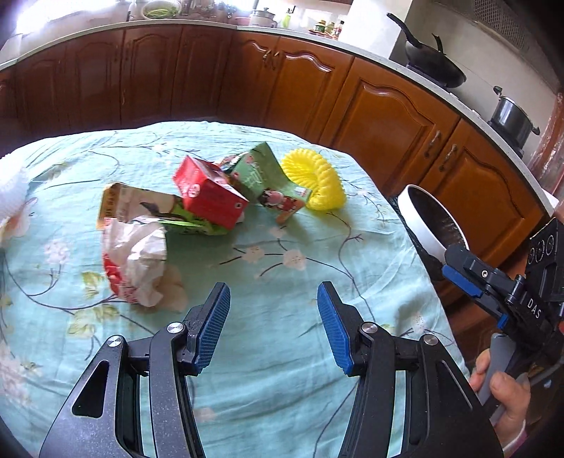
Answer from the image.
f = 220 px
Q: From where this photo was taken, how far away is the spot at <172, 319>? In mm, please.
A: I'd estimate 146 mm.
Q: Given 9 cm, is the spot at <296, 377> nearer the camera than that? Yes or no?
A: no
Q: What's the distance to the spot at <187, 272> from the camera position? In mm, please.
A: Maybe 177 mm.
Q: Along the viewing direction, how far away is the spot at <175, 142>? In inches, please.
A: About 12.1 in from the camera.
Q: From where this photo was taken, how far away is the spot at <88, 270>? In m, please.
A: That's 0.144 m.
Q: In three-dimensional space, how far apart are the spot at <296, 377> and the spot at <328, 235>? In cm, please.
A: About 16.8 cm apart.
